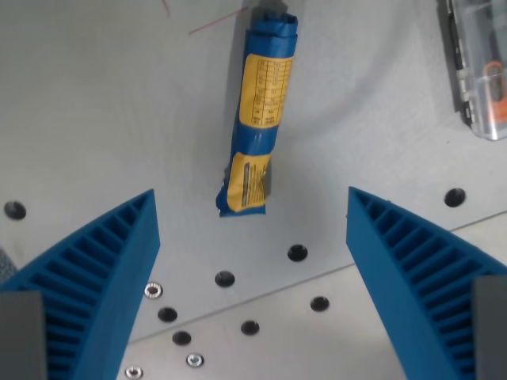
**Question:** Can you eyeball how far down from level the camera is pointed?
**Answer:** 65°

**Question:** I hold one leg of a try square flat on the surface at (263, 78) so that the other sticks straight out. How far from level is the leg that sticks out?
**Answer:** 72°

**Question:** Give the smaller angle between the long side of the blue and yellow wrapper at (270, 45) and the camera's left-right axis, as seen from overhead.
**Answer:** 82°

